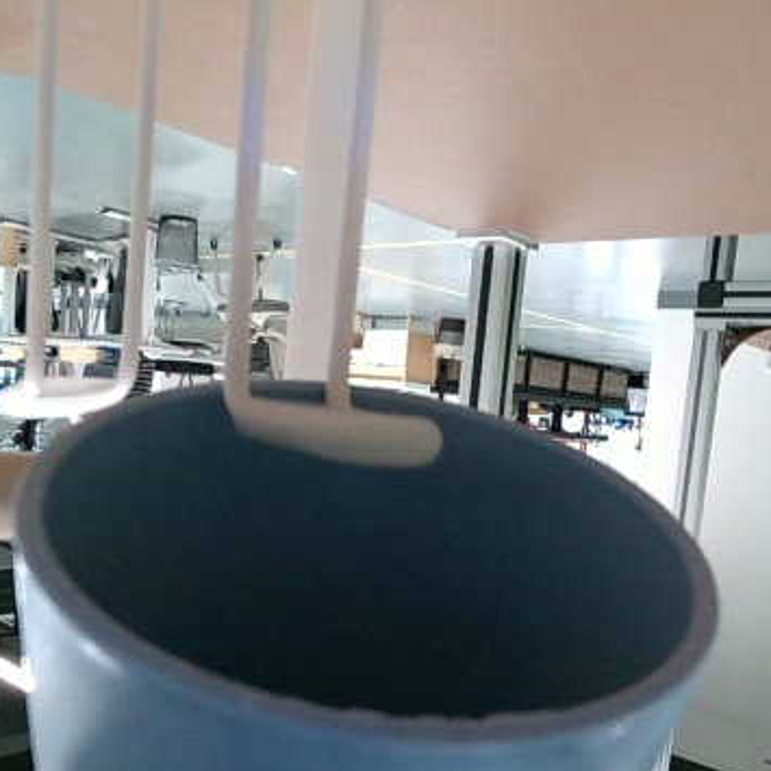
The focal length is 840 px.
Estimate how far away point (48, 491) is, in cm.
9.3
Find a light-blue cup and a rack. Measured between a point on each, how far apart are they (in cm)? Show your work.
Light-blue cup: pixel (355, 767), depth ≈ 7.6 cm
Rack: pixel (309, 292), depth ≈ 14.9 cm
Offset across the image ≈ 6.1 cm
Depth offset = 14.9 - 7.6 = 7.3 cm
Distance = sqrt(offset across the image^2 + depth offset^2) = sqrt(6.1^2 + 7.3^2) = 9.5 cm
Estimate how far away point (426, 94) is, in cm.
41.6
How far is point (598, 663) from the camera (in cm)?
11.9
